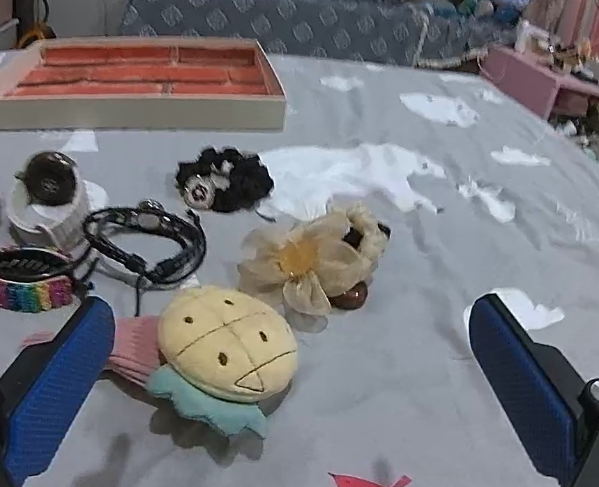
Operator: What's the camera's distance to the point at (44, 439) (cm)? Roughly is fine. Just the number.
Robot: 7
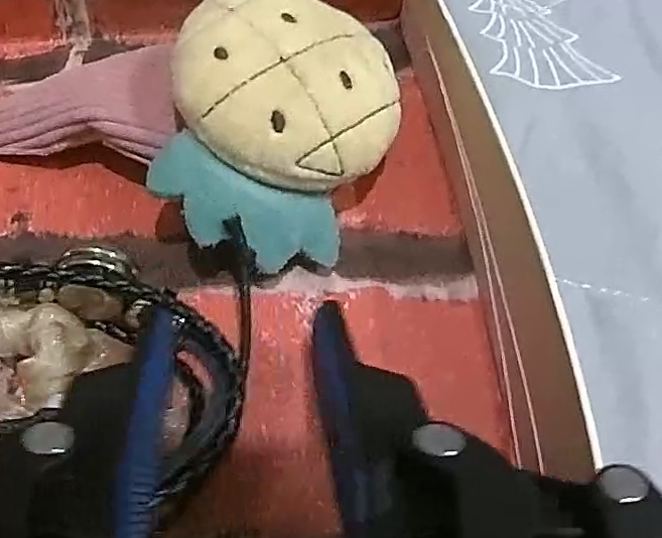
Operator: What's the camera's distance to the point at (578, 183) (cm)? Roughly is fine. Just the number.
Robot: 18
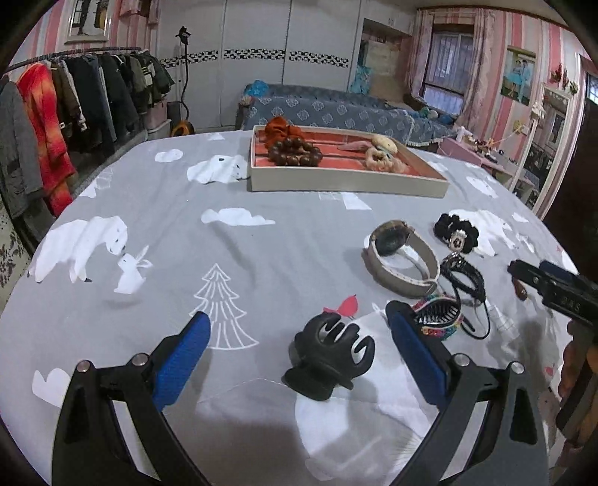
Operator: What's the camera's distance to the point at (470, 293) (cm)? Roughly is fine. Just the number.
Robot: 17
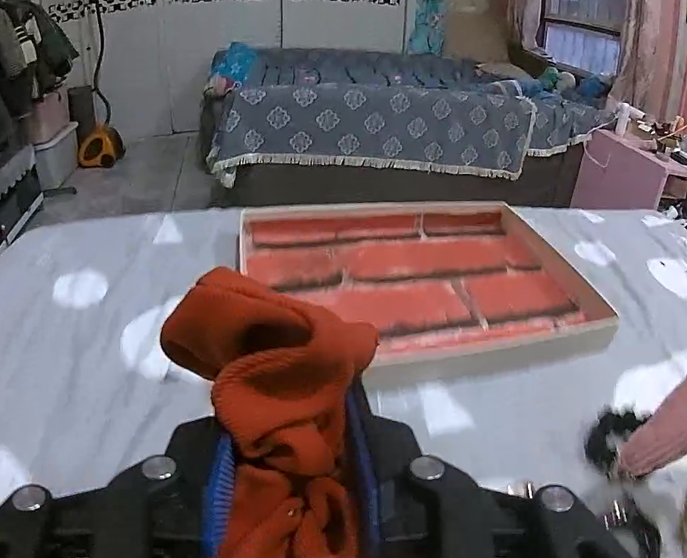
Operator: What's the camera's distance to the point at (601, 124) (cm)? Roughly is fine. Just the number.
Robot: 182
